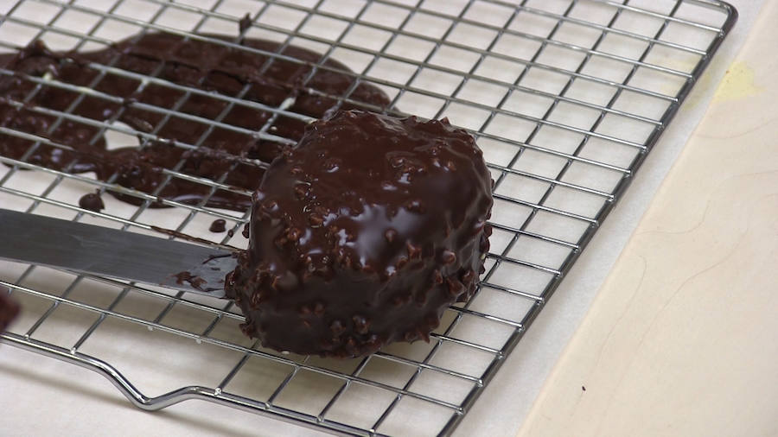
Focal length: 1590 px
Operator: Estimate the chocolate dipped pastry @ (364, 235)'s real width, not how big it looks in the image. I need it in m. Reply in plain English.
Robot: It's about 0.064 meters across.
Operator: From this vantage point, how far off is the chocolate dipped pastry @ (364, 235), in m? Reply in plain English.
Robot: 0.432 meters.
